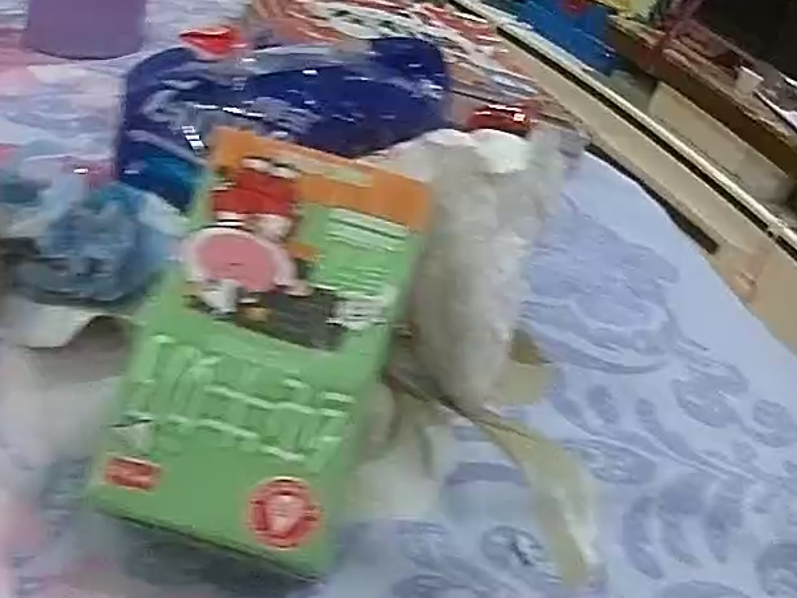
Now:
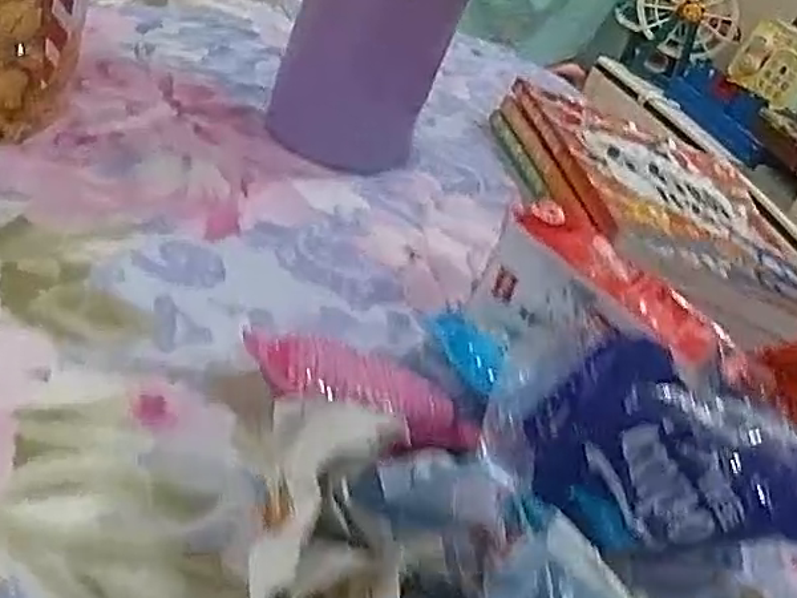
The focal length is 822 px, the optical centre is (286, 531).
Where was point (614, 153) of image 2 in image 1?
[342, 14]
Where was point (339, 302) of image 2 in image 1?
[49, 135]
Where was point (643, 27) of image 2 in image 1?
out of view
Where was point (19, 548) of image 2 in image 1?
out of view
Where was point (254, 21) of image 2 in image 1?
out of view
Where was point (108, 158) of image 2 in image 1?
out of view
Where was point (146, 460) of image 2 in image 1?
out of view
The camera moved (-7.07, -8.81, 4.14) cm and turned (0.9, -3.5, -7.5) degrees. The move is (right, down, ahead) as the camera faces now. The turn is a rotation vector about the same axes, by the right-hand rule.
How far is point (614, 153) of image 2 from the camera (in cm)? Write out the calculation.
Same point in image 1: (342, 14)
Lens distortion: too large to triangulate
Estimated depth ≈ 35.5 cm
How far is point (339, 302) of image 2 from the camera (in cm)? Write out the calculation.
Same point in image 1: (49, 135)
Lens distortion: too large to triangulate
Estimated depth ≈ 24.7 cm
